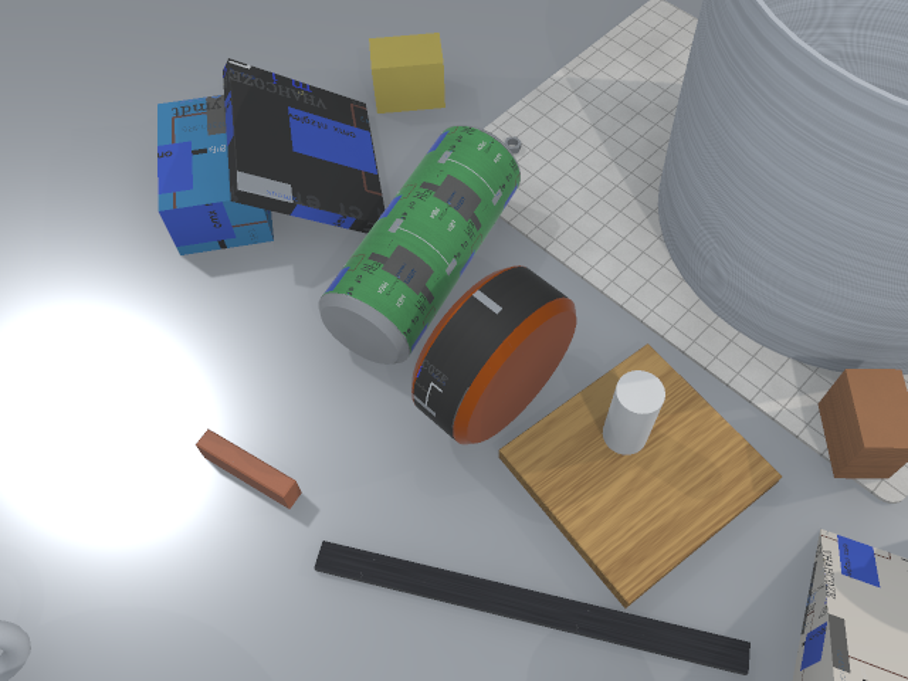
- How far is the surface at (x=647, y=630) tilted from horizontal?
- roughly 0 deg
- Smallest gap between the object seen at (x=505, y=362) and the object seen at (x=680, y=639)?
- roughly 5.7 cm
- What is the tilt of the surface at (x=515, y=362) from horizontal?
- roughly 90 deg
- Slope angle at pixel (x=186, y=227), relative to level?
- roughly 90 deg
